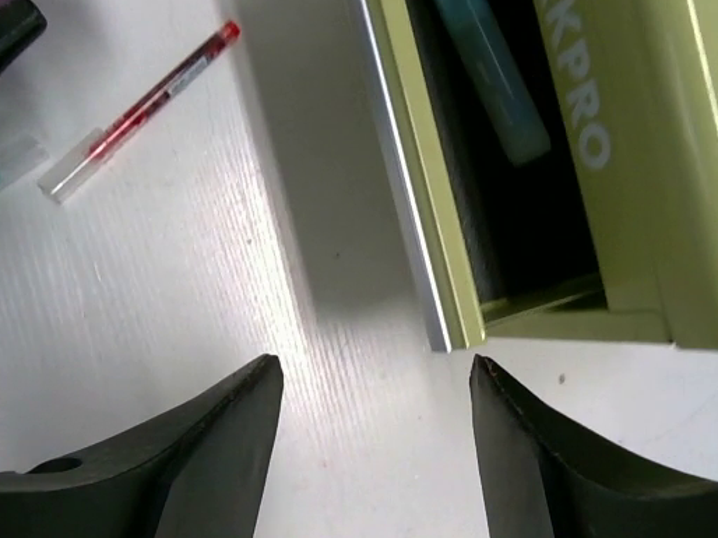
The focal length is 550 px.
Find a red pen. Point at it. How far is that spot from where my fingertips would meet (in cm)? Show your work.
Where the fingertips would meet: at (375, 369), depth: about 14.9 cm
Red pen: at (80, 164), depth: about 28.9 cm
Forward = object depth - fingertip depth = 28.9 - 14.9 = 14.0 cm
Right of the fingertips: about -16.4 cm
Down from the fingertips: about -9.4 cm
Total distance = sqrt(forward^2 + right^2 + down^2) = sqrt(14.0^2 + (-16.4)^2 + (-9.4)^2) = 23.5 cm
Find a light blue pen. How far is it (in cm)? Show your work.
Location: (461, 3)
Edge pixels: (466, 67), (508, 48)
Size in the image = sqrt((508 - 466)^2 + (67 - 48)^2) = 46 px
True size: about 2.2 cm
Depth = focal length * true size / size in the image = 550 * 2.2 / 46 = 26.3 cm
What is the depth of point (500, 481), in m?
0.111
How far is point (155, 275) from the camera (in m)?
0.306
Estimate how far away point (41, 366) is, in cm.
28.5
